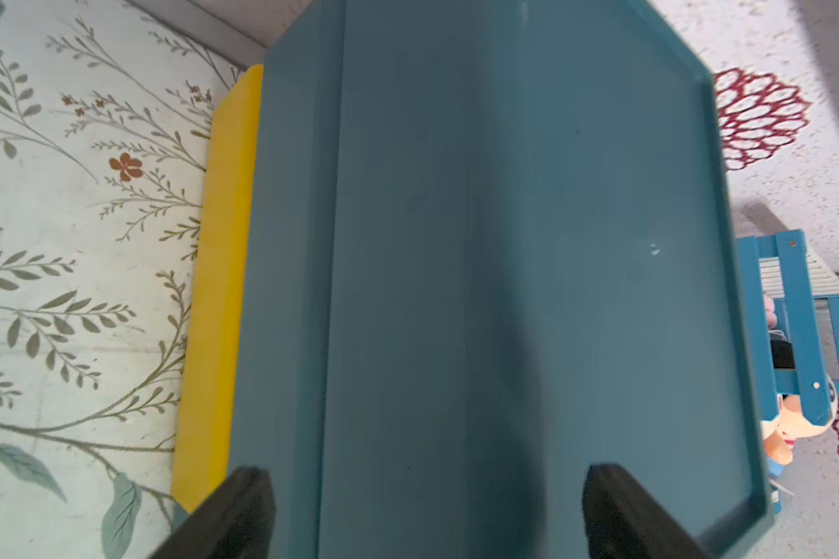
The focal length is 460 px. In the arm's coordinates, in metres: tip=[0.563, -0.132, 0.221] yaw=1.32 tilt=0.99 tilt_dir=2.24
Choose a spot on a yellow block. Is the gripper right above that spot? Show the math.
Yellow block: pixel (232, 154)
Spot straight below the gripper: (421, 483)
Error right in the picture ≈ -0.003 m
Error up in the picture ≈ 0.116 m
Picture right, in the arm's axes = (cos(yaw), sin(yaw)) = (cos(1.32), sin(1.32)) = (0.248, 0.969)
Picture up, in the arm's axes = (-sin(yaw), cos(yaw)) = (-0.969, 0.248)
Move = error right × picture right + error up × picture up = -0.003 × (0.248, 0.969) + 0.116 × (-0.969, 0.248) = (-0.113, 0.026) m
New position = tip + move = (0.563, -0.132) + (-0.113, 0.026) = (0.450, -0.106) m
Distance to move = √((-0.113)² + 0.026²) = 0.116 m
Lined up (within 0.02 m)? 0.116 ≥ 0.02, so no
